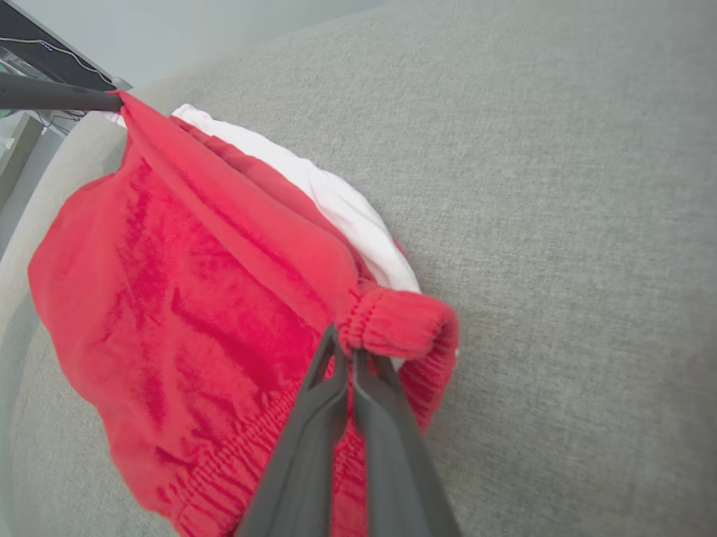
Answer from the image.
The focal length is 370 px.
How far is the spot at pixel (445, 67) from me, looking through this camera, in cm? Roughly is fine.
about 20 cm

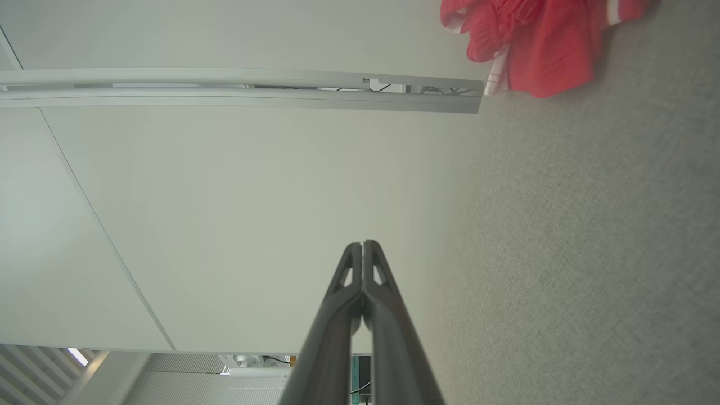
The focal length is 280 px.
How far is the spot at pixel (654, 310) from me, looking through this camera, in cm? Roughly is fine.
about 12 cm

